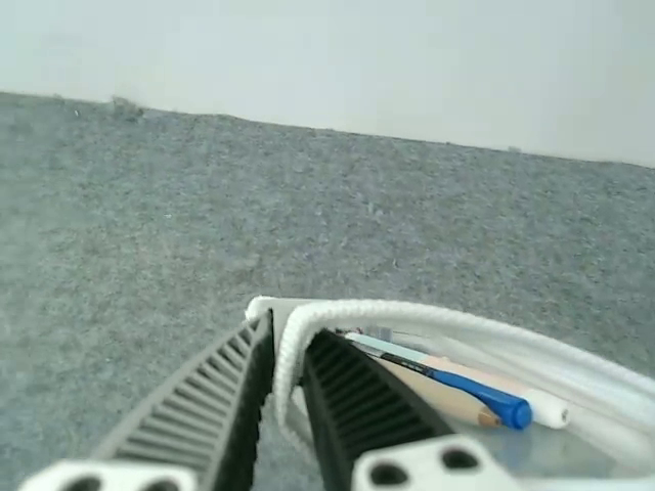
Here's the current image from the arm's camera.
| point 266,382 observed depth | 11.8 centimeters |
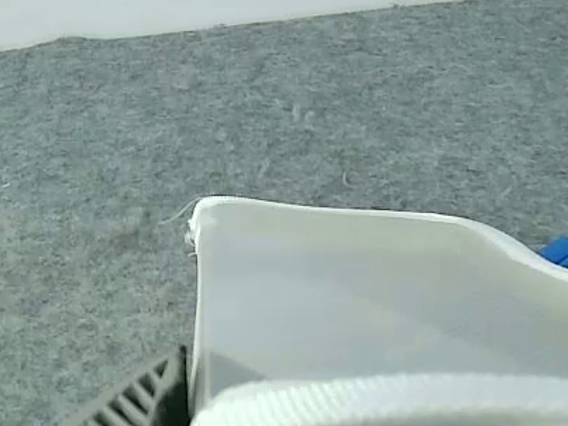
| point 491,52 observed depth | 35.3 centimeters |
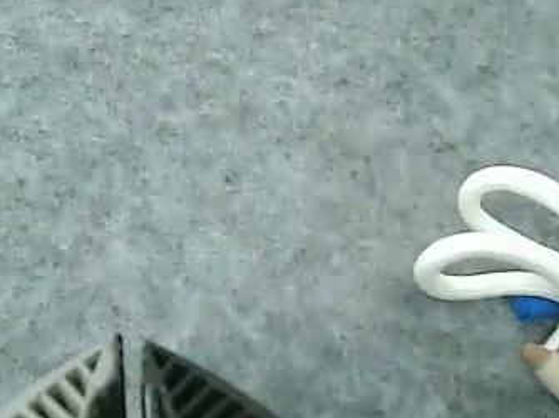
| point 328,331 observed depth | 19.9 centimeters |
